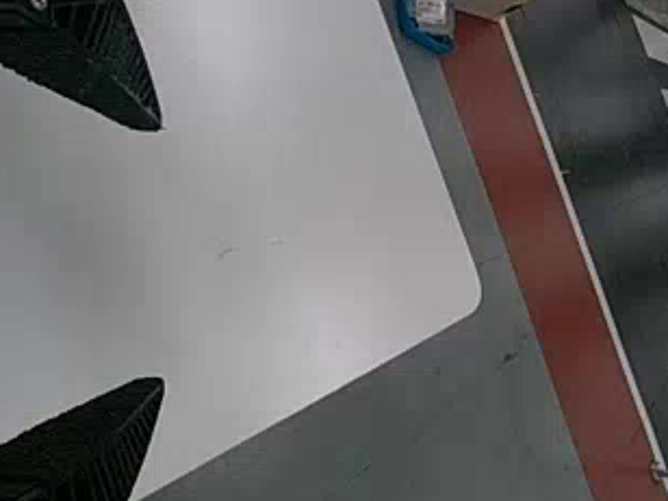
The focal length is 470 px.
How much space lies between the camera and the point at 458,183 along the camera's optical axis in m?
2.10

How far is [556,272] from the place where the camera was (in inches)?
97.68

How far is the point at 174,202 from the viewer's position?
360mm

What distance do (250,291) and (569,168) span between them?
311.3 centimetres

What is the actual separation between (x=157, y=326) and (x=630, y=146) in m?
4.65

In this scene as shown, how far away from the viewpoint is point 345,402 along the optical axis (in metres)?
1.42

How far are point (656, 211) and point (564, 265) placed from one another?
2127 mm

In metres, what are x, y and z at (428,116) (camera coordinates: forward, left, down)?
(2.098, -0.424, -0.603)

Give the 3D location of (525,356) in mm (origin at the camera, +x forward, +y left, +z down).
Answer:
(2086, -866, 480)

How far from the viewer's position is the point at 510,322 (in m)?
2.08

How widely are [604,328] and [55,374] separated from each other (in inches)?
117.42

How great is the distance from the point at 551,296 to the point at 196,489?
6.411 ft

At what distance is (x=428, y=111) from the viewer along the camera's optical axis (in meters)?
2.10

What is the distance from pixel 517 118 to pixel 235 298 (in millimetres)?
2704

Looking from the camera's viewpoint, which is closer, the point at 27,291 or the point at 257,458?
the point at 27,291

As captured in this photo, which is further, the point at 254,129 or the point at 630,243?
the point at 630,243

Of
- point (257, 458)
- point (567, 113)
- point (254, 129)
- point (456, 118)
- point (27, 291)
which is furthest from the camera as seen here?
point (567, 113)

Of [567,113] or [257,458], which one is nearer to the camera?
[257,458]

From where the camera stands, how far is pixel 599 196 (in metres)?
3.20

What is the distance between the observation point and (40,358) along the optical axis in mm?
282

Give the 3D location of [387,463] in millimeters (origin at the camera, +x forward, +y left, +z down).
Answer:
(1458, -166, 664)

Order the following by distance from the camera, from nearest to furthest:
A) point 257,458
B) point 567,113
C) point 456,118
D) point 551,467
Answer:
point 257,458, point 551,467, point 456,118, point 567,113

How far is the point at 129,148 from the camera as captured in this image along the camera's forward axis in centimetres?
34.9
